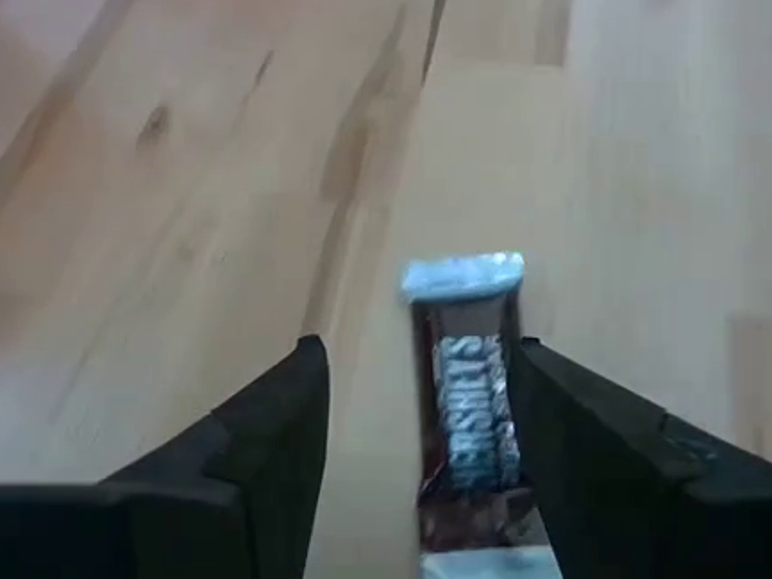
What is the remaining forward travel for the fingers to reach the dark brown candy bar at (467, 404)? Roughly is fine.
2 cm forward.
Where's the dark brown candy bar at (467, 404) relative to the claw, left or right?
Confirmed: right.
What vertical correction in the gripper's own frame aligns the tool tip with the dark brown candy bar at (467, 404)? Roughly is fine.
It's 2 cm down in the gripper's frame.
